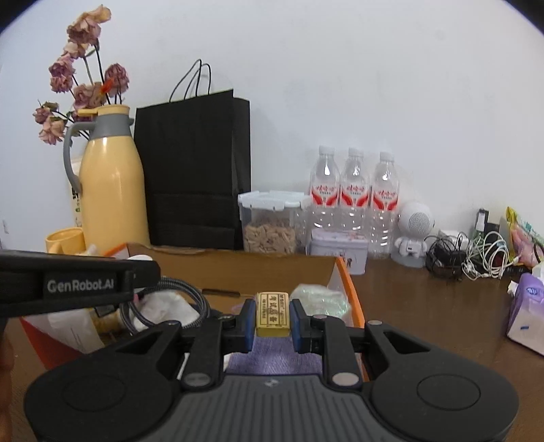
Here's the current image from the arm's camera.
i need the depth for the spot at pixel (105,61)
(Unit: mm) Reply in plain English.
The estimated depth of the spot at pixel (105,61) from the camera is 506 millimeters.
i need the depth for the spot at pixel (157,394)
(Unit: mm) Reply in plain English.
The estimated depth of the spot at pixel (157,394) from the camera is 47 millimeters.
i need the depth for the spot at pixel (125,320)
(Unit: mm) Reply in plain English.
The estimated depth of the spot at pixel (125,320) from the camera is 190 millimeters.
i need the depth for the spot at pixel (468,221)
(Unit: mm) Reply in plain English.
The estimated depth of the spot at pixel (468,221) from the camera is 488 millimeters.
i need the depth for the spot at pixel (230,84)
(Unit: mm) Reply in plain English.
The estimated depth of the spot at pixel (230,84) from the camera is 496 millimeters.
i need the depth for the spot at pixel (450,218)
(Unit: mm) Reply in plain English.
The estimated depth of the spot at pixel (450,218) from the camera is 498 millimeters.
